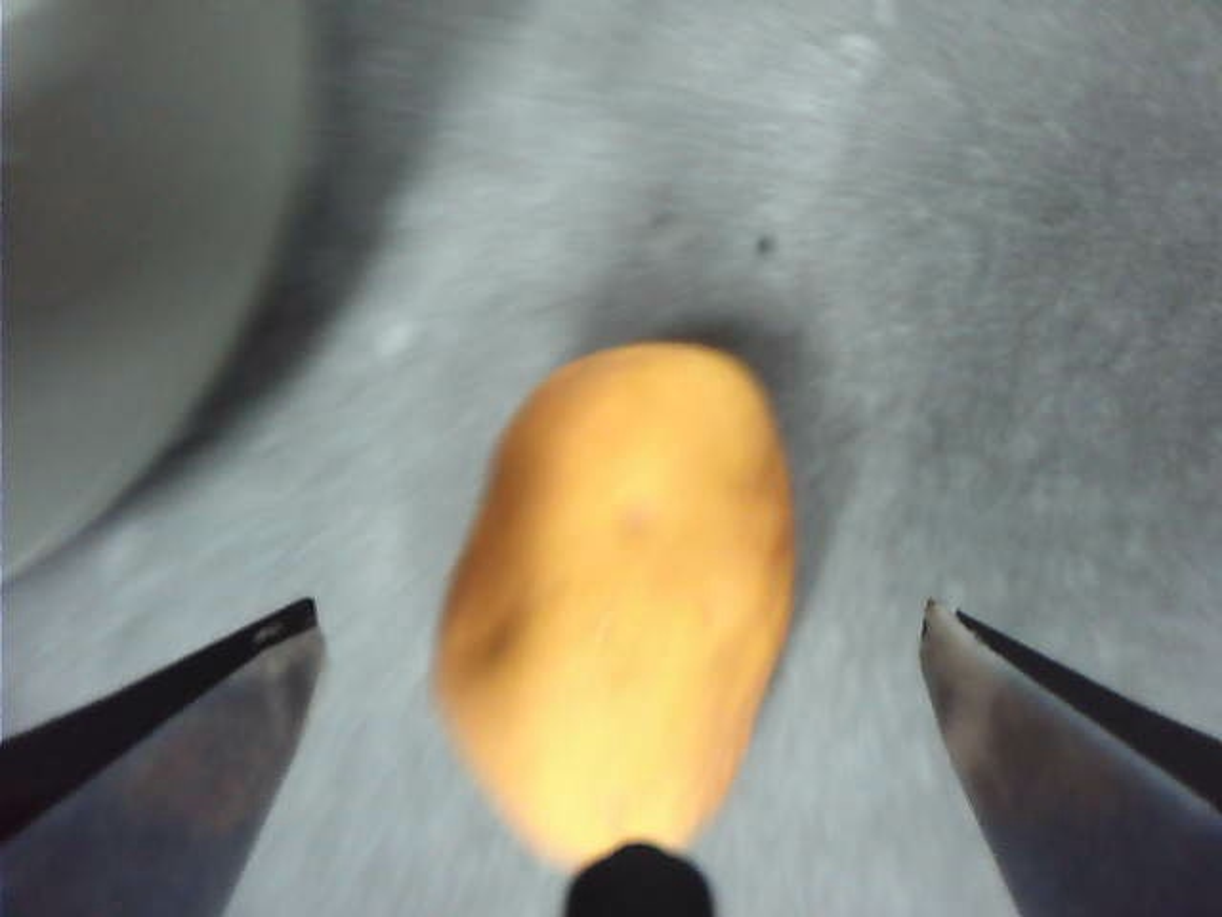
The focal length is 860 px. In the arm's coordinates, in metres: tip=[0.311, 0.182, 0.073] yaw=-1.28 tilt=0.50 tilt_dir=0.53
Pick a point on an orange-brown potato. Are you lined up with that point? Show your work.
Orange-brown potato: at (621, 583)
Going straight down, the gripper lands at: (625, 622)
Gap right in the image ≈ 0.000 m
Gap up in the image ≈ 0.005 m
Image right, in the arm's axes = (cos(yaw), sin(yaw)) = (cos(-1.28), sin(-1.28)) = (0.287, -0.958)
Image up, in the arm's axes = (-sin(yaw), cos(yaw)) = (0.958, 0.287)
Move = gap right × image right + gap up × image up = 0.000 × (0.287, -0.958) + 0.005 × (0.958, 0.287) = (0.005, 0.001) m
Goal = tip + move = (0.311, 0.182) + (0.005, 0.001) = (0.316, 0.183) m
Distance to move = √(0.005² + 0.001²) = 0.005 m
Lined up (within 0.02 m)? 0.005 < 0.02, so yes
